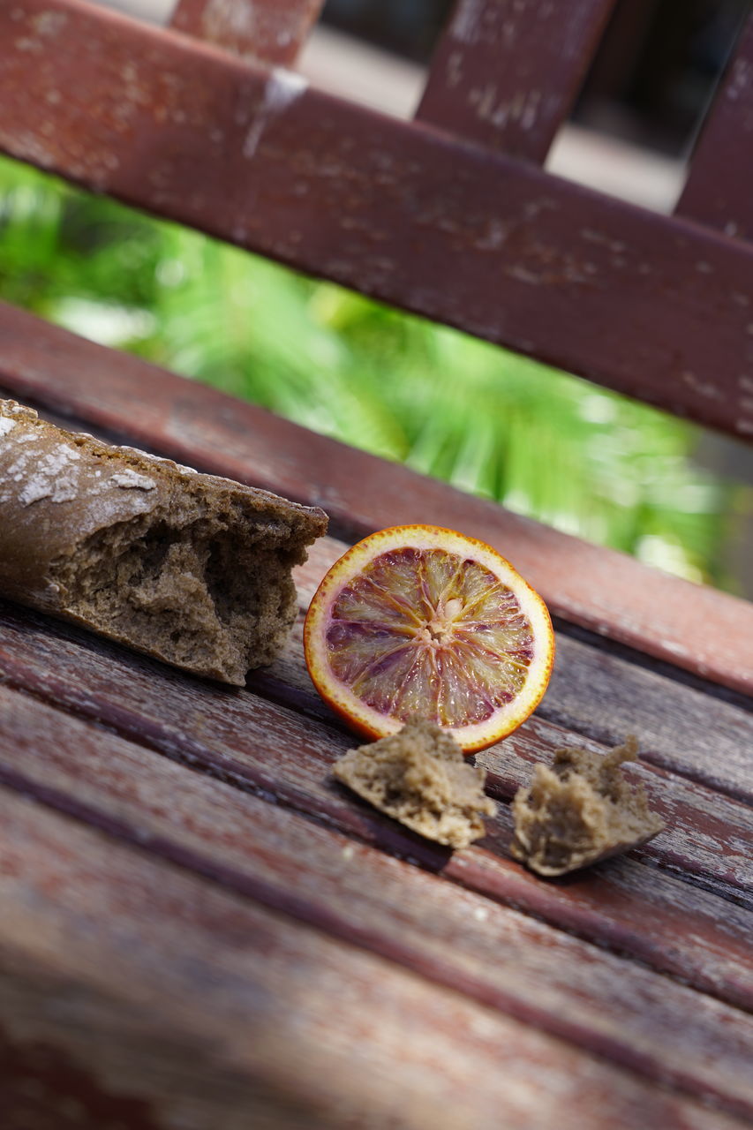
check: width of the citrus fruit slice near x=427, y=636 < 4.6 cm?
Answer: No
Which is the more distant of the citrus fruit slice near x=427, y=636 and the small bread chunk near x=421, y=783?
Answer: The citrus fruit slice is farther.
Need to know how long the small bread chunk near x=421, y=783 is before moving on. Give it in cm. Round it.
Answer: It's 4 cm long.
